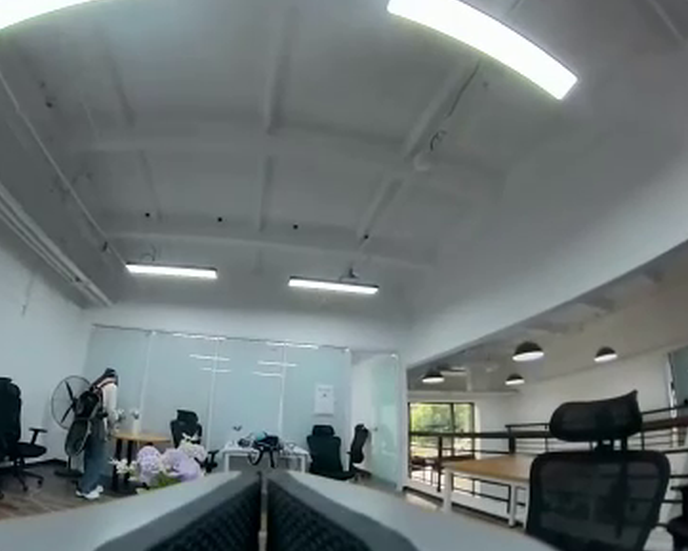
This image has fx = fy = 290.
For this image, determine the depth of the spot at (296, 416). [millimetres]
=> It's 3884 millimetres away.
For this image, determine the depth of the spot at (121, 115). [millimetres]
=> It's 2185 millimetres away.
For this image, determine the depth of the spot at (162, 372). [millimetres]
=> It's 3483 millimetres away.
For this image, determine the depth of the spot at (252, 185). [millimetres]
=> It's 3355 millimetres away.
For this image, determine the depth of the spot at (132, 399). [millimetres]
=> It's 3112 millimetres away.
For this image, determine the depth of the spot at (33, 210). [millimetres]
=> It's 2122 millimetres away.
